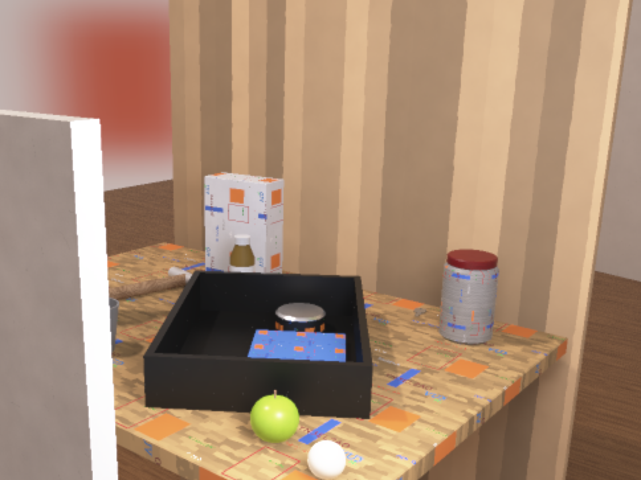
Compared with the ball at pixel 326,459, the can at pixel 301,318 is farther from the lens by 421 mm.
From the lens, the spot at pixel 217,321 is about 1313 mm away.
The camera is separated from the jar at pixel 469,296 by 1237 mm.
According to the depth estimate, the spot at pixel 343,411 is 991 mm from the camera.
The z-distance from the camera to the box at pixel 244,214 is 1476 mm.
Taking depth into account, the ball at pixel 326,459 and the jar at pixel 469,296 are 493 mm apart.
